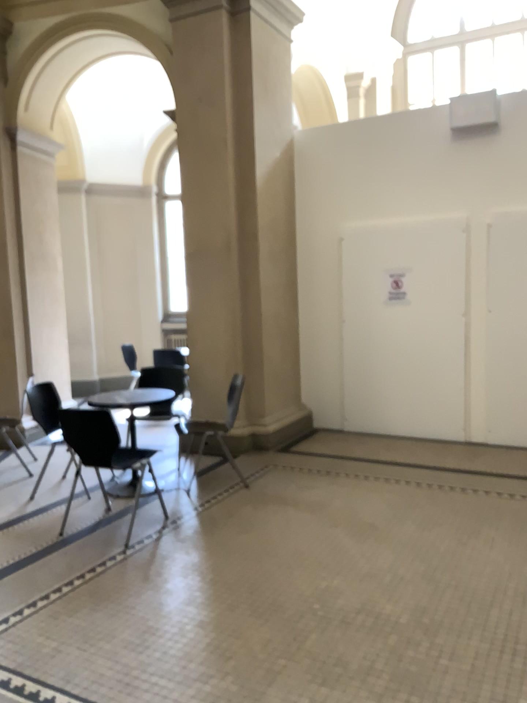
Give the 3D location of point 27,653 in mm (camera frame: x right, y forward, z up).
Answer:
(-977, 2445, -1252)

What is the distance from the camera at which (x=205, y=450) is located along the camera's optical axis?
4.98 metres

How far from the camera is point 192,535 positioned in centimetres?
363

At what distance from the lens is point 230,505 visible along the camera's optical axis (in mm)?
4113

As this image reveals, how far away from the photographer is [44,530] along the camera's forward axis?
381 cm

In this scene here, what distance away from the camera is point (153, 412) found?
4453 millimetres

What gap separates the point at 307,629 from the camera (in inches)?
101

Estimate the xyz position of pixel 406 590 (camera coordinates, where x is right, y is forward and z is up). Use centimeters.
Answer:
(69, 288, -117)

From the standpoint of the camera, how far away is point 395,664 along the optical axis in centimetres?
232

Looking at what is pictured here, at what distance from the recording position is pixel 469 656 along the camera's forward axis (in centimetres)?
235

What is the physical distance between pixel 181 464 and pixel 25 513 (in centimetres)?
114

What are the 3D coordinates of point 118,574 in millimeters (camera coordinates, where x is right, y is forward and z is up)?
(-781, 3164, -1196)

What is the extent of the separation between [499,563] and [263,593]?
1278mm

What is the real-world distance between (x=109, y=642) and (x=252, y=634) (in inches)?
23.9

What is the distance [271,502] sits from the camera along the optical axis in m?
4.15
